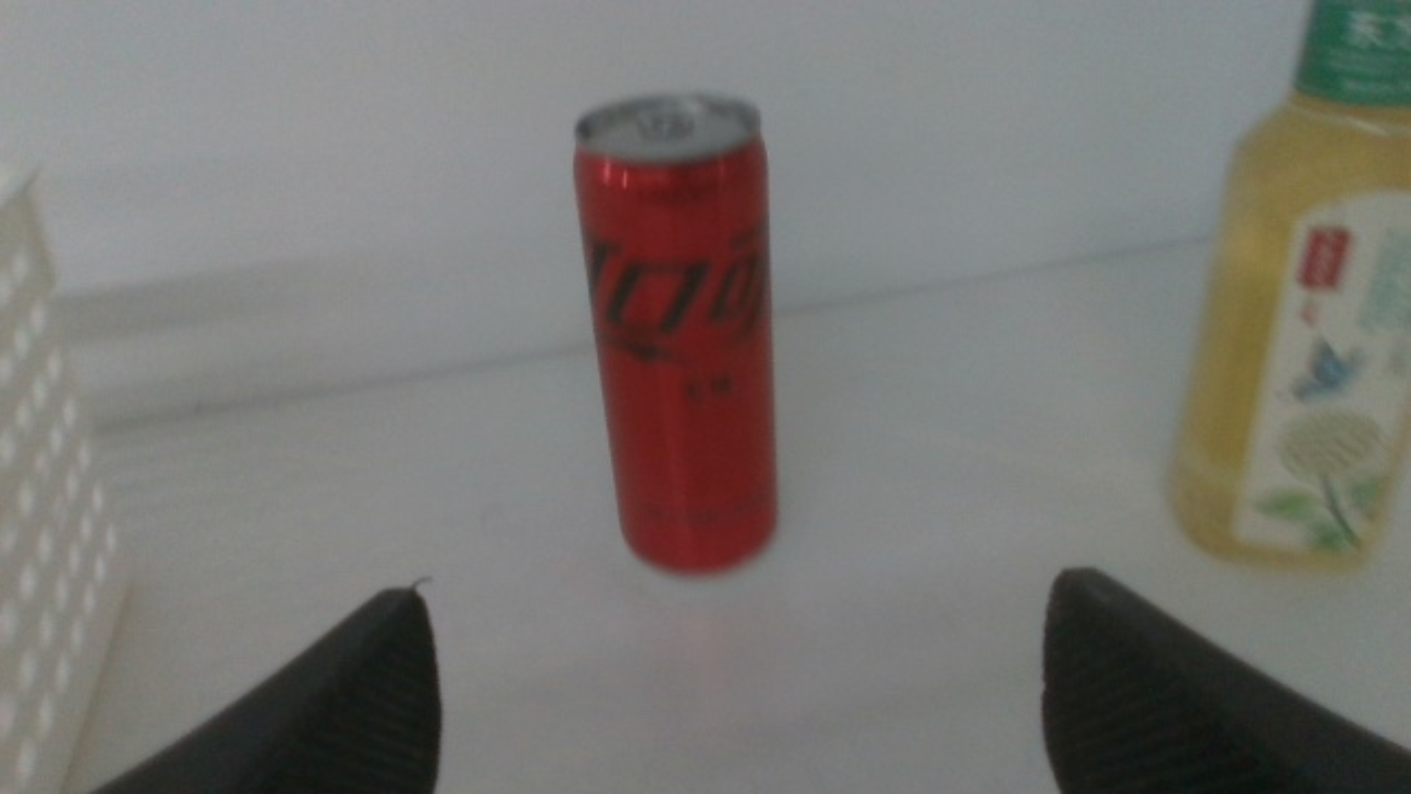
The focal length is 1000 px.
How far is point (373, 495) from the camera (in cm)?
38.7
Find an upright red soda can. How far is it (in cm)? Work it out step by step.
Location: (677, 331)
Opposite edges: (593, 337), (769, 331)
Apparent size = √((769 − 593)² + (337 − 331)²) = 176 px
Real size ≈ 5.2 cm
Distance = focal length × real size / apparent size = 1000 × 5.2 / 176 = 29.5 cm
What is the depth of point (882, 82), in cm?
46.6
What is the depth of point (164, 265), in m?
0.427
